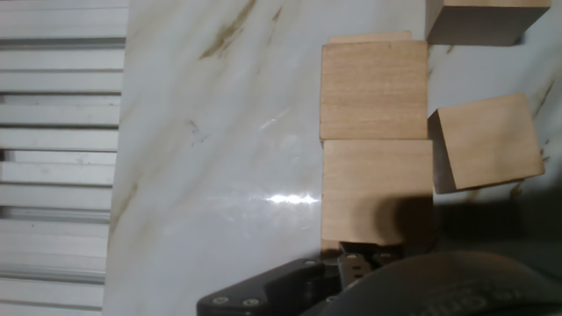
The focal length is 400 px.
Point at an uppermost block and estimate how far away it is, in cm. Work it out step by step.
Location: (373, 95)
Endpoints: (321, 89), (426, 89)
Apparent size = 426 - 321 = 105 px
Real size ≈ 4.9 cm
Distance = focal length · real size / apparent size = 400 · 4.9 / 105 = 18.7 cm
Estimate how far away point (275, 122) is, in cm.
29.4
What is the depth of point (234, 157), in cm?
29.5
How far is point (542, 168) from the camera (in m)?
0.222
